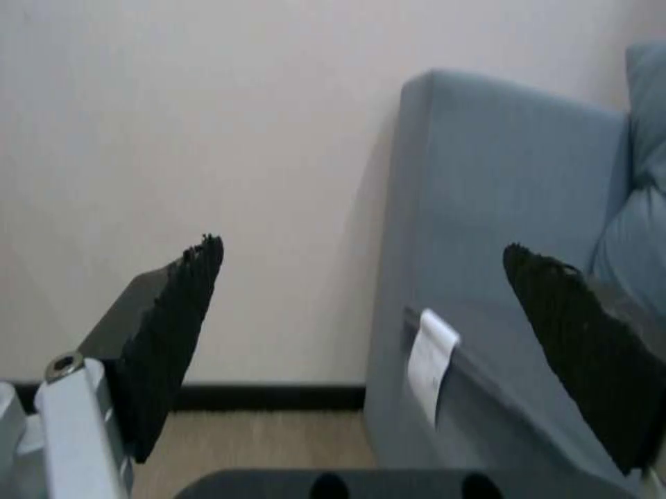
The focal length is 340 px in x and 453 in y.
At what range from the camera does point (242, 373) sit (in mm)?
738

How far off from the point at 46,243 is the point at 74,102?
0.198 m

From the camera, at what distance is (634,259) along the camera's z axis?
0.560 m

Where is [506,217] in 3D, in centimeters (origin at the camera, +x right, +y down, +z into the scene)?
(30.7, -4.4, 59.6)

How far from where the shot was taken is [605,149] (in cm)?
62.6

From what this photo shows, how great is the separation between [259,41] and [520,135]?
0.494 meters

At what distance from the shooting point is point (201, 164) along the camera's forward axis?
65.1cm

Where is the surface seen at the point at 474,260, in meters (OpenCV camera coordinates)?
(0.248, 0.013, 0.593)

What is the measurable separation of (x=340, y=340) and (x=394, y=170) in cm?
31.1

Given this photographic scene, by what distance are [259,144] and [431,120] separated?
327 mm

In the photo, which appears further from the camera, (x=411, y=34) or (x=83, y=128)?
(x=411, y=34)

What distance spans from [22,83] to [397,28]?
0.675 m

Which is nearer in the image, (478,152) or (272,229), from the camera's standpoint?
(478,152)

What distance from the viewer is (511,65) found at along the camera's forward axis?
754 millimetres

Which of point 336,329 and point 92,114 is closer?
point 92,114

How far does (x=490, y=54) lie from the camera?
2.430 ft

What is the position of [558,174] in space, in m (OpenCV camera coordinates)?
(0.407, -0.103, 0.609)

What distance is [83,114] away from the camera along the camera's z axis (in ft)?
1.946

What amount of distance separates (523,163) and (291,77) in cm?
44.5

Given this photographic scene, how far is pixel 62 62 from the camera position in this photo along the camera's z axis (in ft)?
1.886

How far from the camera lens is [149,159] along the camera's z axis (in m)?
0.629
